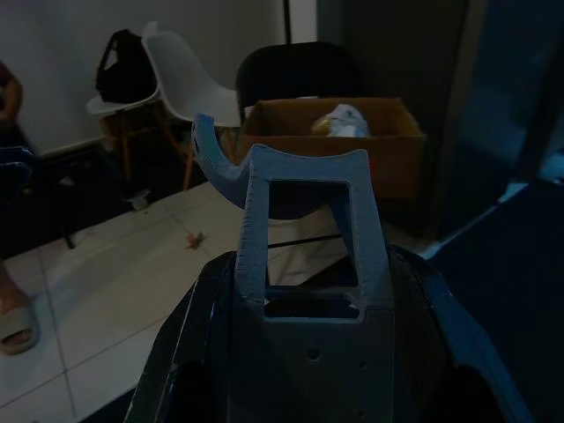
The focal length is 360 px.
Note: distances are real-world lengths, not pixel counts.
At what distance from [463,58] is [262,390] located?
111.0 cm

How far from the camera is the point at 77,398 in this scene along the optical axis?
3.096 ft

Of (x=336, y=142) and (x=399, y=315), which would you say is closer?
(x=399, y=315)

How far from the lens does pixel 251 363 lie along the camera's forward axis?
0.083 m

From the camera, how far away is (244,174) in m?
0.108

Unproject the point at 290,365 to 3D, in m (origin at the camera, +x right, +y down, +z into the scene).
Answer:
(0.002, 0.038, 0.084)

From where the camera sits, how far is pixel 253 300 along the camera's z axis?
0.086 metres

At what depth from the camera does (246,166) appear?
0.107 metres

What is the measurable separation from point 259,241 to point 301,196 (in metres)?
0.021

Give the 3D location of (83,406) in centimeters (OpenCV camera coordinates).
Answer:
(-51.4, 52.4, 92.5)

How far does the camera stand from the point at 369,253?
0.093 metres

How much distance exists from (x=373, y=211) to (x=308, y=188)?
1.9 centimetres

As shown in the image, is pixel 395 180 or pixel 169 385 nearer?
pixel 169 385

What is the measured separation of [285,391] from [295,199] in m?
0.051

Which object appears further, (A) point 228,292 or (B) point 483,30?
(B) point 483,30

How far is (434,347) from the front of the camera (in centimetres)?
6.8

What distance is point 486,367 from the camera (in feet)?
0.203

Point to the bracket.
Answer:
(303, 228)
